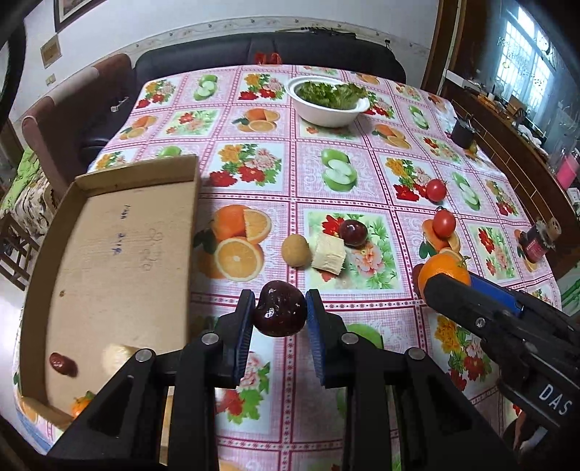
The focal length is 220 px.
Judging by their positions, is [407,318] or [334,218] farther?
[334,218]

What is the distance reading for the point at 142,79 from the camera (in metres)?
0.981

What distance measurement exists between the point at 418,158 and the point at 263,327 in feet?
1.215

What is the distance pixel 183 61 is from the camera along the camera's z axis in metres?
0.974

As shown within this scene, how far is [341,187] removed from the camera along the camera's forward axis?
269 millimetres

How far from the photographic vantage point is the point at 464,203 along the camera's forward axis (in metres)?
0.279

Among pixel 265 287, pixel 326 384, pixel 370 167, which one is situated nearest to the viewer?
pixel 326 384

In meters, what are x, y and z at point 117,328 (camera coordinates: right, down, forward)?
(-0.153, 0.083, 0.143)

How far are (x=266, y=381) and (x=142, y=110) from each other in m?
0.535

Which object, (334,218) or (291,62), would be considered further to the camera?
(291,62)

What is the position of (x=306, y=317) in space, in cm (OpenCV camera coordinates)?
(0.9, 4.2, 11.0)

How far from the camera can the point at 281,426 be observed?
0.122 metres

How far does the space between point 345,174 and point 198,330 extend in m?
0.249

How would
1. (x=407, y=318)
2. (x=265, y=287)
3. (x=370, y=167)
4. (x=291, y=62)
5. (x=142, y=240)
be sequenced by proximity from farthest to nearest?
(x=291, y=62), (x=370, y=167), (x=142, y=240), (x=407, y=318), (x=265, y=287)

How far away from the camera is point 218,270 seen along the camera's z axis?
0.196m

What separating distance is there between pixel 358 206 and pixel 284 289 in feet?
0.570

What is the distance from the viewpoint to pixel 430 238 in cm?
23.5

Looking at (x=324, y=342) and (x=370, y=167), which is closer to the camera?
(x=324, y=342)

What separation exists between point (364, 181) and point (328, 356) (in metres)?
0.250

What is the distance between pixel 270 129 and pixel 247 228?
7.73 inches

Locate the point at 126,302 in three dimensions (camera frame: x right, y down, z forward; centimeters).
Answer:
(-14.9, 6.1, 15.9)

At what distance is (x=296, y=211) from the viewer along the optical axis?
24.3 centimetres

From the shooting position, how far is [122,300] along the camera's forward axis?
15.9cm
